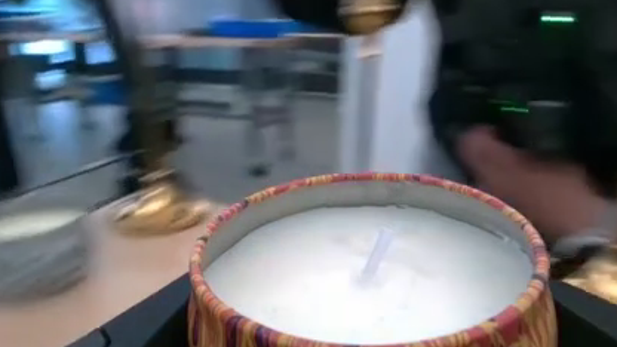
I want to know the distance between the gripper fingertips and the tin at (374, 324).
0.03 metres
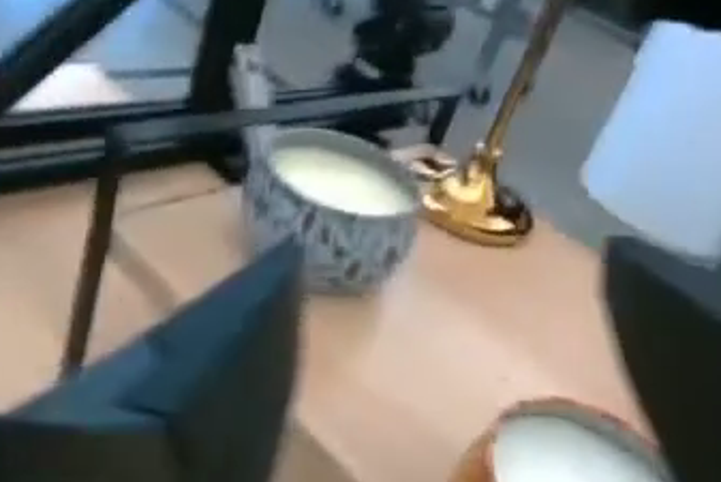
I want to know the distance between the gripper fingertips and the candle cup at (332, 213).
0.11 metres
